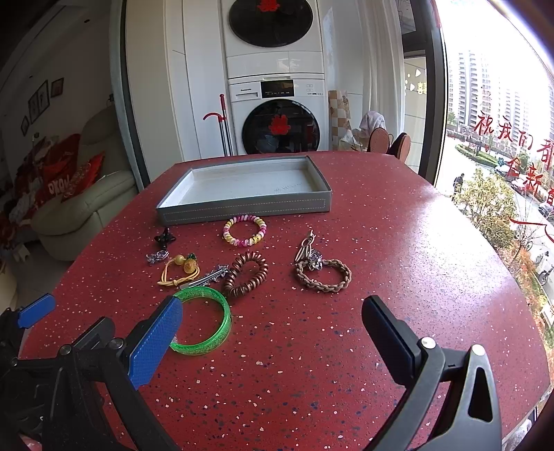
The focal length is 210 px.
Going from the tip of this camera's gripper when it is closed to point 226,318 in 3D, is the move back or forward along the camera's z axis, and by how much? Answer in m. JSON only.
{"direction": "forward", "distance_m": 0.050}

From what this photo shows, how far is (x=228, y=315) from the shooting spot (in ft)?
0.59

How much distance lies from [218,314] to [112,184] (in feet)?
3.82

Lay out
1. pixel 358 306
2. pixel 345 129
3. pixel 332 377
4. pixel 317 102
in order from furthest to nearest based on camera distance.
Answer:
pixel 345 129, pixel 317 102, pixel 358 306, pixel 332 377

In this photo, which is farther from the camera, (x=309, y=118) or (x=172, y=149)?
(x=309, y=118)

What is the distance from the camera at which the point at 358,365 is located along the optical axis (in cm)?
14.1

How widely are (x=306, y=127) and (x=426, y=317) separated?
1286mm

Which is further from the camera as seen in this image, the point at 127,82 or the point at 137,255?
the point at 127,82

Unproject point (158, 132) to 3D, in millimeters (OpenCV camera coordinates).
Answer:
(-618, -573, 944)

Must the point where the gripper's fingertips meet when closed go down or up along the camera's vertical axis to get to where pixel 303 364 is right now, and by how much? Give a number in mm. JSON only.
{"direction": "down", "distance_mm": 67}

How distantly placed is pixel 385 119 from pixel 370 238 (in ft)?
3.62

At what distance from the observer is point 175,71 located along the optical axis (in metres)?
0.82

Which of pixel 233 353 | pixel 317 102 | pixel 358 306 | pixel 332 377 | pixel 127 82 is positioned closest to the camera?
pixel 332 377

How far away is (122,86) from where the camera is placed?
74.5 cm

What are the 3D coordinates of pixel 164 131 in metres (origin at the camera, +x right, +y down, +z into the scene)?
(-0.577, -0.571, 0.946)

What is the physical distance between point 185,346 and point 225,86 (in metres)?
1.38

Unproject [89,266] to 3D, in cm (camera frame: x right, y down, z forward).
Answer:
(-31.6, 5.2, 26.8)

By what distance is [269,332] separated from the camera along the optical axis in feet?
0.58

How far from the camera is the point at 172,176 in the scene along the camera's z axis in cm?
56.9

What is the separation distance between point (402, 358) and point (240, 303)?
0.17m

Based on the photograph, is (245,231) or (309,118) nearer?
(245,231)

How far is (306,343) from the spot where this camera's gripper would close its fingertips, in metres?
0.07

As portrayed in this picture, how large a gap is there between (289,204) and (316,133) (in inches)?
43.79

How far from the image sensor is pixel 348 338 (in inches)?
6.46

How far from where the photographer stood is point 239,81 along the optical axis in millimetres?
1024

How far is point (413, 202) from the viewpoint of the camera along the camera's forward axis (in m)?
0.34

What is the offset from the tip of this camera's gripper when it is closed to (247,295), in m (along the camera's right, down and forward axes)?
(-0.026, 0.023, 0.085)
